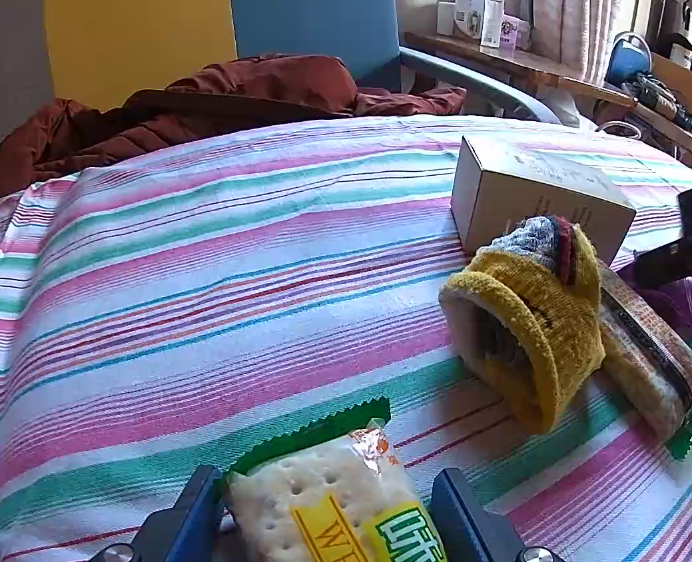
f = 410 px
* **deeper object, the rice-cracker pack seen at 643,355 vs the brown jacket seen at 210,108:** the brown jacket
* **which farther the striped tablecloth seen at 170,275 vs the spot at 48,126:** the spot at 48,126
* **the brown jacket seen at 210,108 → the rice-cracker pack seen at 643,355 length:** 0.442 meters
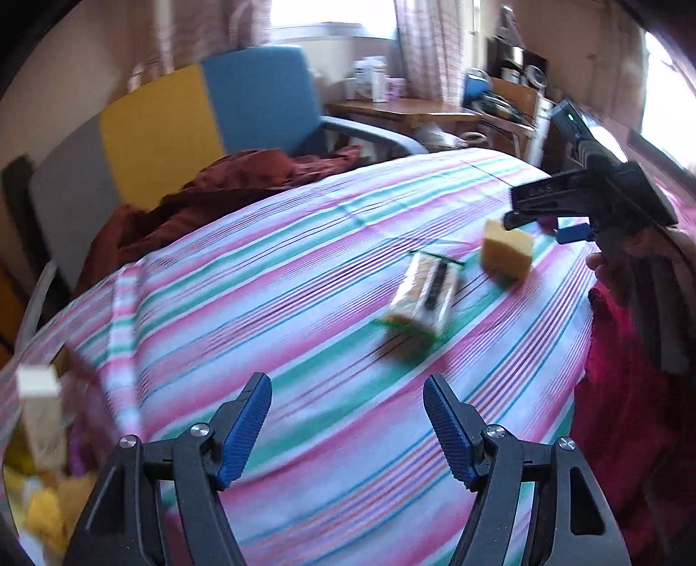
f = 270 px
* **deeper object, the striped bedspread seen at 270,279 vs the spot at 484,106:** the spot at 484,106
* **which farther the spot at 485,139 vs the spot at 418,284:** the spot at 485,139
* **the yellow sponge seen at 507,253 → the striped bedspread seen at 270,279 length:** 0.248 meters
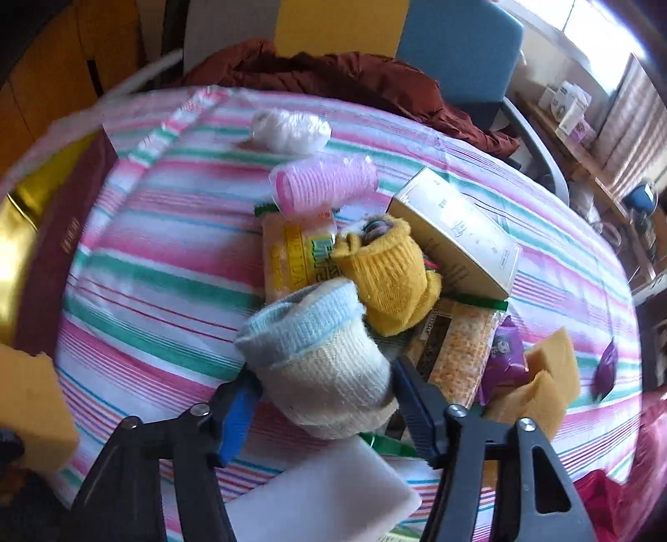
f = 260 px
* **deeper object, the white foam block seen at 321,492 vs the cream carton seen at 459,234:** the cream carton
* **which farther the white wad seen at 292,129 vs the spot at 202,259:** the white wad seen at 292,129
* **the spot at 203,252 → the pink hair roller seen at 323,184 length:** 0.095 meters
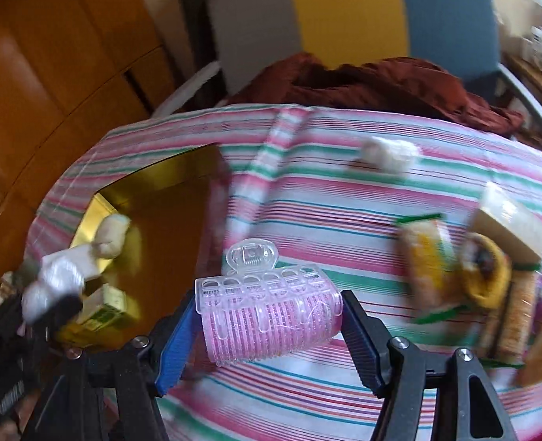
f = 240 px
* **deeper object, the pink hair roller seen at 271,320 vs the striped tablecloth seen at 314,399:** the striped tablecloth
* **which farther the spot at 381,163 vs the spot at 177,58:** the spot at 177,58
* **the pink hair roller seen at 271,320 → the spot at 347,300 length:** 0.035 meters
